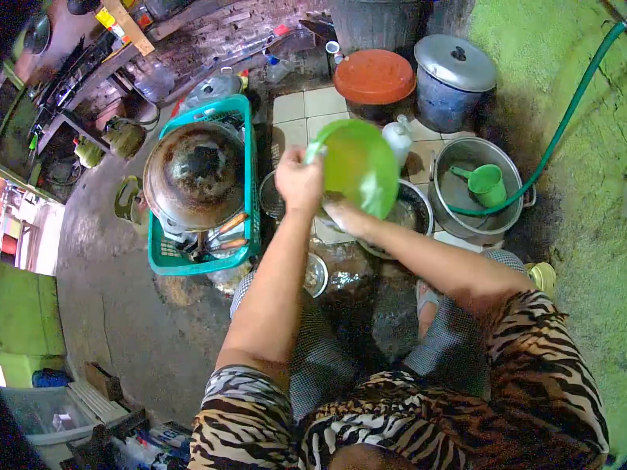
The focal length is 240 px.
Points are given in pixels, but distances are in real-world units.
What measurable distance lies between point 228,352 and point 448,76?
95.4cm

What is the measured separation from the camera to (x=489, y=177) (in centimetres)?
65.7

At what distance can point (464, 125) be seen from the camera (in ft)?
2.450

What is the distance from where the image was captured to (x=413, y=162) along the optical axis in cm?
89.5

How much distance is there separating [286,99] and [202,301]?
1008 mm

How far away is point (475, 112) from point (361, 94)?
0.454m

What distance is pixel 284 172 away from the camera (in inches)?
15.10

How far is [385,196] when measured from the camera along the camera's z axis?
0.515 m

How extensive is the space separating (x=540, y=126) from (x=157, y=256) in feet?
4.488

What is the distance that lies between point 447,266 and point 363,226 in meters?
0.148

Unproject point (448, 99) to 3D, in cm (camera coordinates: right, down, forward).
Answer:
(48.4, -49.9, 68.0)

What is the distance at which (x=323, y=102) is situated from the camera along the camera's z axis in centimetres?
103.3

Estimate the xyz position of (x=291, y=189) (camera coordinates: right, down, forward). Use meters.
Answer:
(-0.035, -0.070, 0.372)

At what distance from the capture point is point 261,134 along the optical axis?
41.66 inches

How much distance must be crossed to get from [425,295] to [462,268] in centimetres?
42.0

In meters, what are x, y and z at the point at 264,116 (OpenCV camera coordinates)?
(-0.251, -0.576, 1.062)

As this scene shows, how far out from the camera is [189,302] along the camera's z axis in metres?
0.913

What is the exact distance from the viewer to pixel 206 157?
64.1cm
